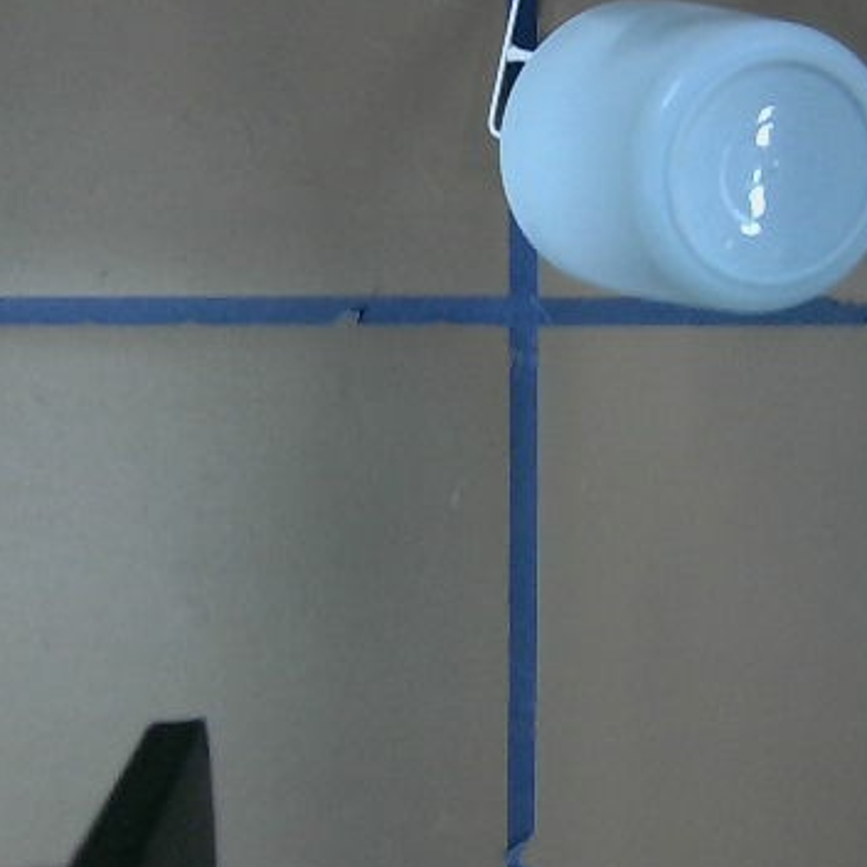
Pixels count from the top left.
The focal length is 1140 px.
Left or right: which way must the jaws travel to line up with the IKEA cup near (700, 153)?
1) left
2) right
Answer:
2
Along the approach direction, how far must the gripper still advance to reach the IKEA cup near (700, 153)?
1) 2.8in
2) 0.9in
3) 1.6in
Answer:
1
